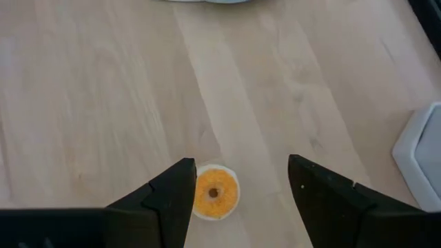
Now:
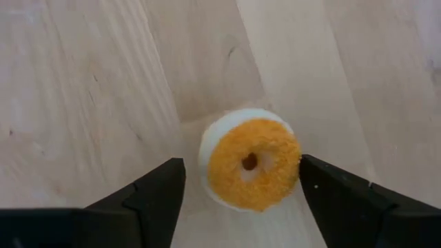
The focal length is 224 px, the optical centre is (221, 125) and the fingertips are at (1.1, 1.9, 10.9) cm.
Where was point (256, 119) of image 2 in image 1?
[215, 169]
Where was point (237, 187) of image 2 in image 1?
[203, 204]
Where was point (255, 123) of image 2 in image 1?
[212, 171]
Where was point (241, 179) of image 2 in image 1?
[206, 200]
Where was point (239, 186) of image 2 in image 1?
[205, 202]
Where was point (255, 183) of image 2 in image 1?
[213, 200]
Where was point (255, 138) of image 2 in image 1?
[214, 179]
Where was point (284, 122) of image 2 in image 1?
[228, 170]
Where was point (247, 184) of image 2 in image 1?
[209, 203]
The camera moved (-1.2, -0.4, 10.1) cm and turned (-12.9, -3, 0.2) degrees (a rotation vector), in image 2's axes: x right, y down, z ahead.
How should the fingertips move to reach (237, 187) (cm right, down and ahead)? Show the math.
Same point in image 1: (203, 204)
Lens distortion: small
Corrected for the turn = (203, 204) rotated by (12.9, 3, -0.2) degrees = (216, 151)
Shift in y = 151 - 187 = -36 px
Pixels from centre = 151 - 125 = 26 px
Depth = (focal length · move down - pixels from centre · move ahead) / shift = (224 · (-0.4) - 26 · 10.1) / (-36) = (-89.6 - 262.6) / (-36) = -352.2 / (-36) = 9.8 cm
Right of the camera = (x - centre x) · depth / focal length = (237 - 221) · 9.8 / 224 = 0.7 cm
Down from the camera = (y - centre y) · depth / focal length = (187 - 125) · 9.8 / 224 = 2.7 cm
From the fingertips = (right, down, depth) - fingertips = (0.7, 2.7, 9.8) - (1.1, 1.9, 10.9) = (-0.4, 0.8, -1.1) cm
Between the fingers? yes
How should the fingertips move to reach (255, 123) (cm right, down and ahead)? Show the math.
Same point in image 1: (212, 171)
Lens distortion: small, but the shift is too small to rely on once the turn is undone
Depth ≈ 9.5 cm
Right of the camera = (x - centre x) · depth / focal length = (255 - 221) · 9.5 / 224 = 1.4 cm
Down from the camera = (y - centre y) · depth / focal length = (123 - 125) · 9.5 / 224 = -0.1 cm
From the fingertips = (right, down, depth) - fingertips = (1.4, -0.1, 9.5) - (1.1, 1.9, 10.9) = (0.3, -2.0, -1.4) cm
Between the fingers? no
